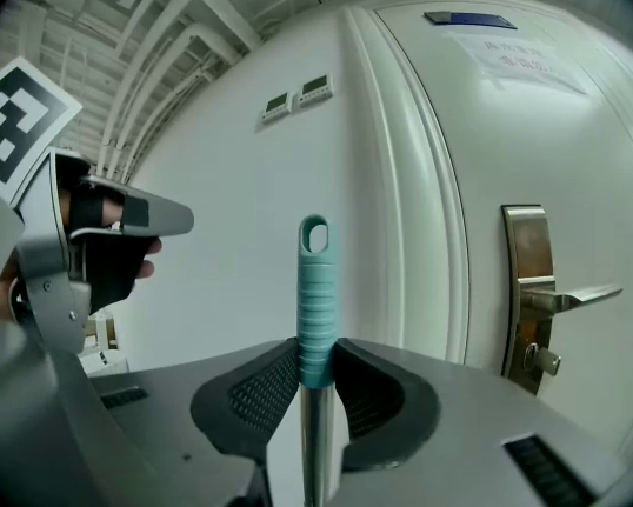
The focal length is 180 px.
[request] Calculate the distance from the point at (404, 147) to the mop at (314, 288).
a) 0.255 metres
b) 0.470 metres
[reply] a) 0.255 metres
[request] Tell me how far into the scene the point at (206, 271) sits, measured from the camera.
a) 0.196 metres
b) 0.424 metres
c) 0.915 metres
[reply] b) 0.424 metres
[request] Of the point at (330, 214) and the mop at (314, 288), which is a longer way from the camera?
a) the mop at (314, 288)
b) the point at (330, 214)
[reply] b) the point at (330, 214)
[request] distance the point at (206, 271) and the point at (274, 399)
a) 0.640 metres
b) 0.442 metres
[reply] b) 0.442 metres
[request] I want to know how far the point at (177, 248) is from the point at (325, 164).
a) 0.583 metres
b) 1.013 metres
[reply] a) 0.583 metres
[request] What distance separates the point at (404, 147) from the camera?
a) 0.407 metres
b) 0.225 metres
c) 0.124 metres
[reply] b) 0.225 metres
